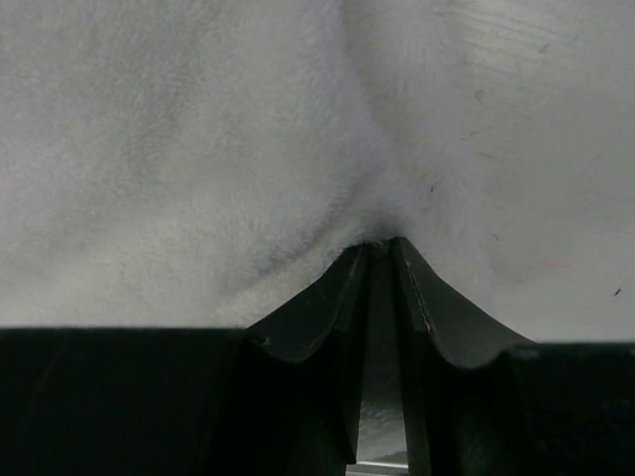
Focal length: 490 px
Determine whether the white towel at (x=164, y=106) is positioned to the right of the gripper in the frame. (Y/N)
N
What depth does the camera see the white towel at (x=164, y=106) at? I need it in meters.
0.125 m
